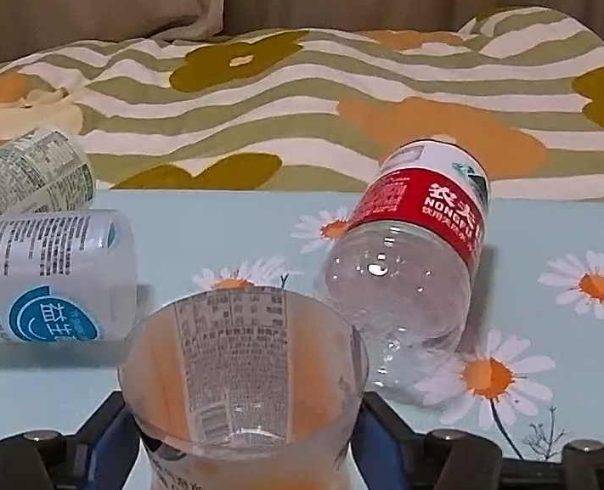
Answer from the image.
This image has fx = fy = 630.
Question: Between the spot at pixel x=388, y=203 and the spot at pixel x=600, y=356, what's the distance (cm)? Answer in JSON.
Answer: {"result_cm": 11.9}

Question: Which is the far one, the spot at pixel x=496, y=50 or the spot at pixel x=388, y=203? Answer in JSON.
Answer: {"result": "spot at pixel x=496, y=50"}

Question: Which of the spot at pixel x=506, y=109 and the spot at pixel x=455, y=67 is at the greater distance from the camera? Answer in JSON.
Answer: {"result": "spot at pixel x=455, y=67"}

